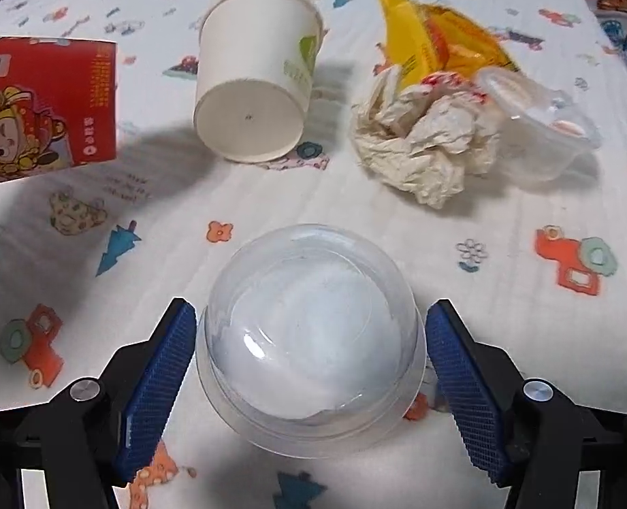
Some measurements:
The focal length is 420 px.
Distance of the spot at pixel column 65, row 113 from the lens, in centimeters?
13.9 centimeters
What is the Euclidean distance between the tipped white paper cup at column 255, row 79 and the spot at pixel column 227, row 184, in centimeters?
5.6 centimeters
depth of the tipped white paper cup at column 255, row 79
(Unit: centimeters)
16.5 centimeters
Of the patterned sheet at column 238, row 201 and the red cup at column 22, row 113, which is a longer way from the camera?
the patterned sheet
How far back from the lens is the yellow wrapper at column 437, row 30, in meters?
0.206 meters
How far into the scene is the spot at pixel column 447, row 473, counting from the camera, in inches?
4.7 inches
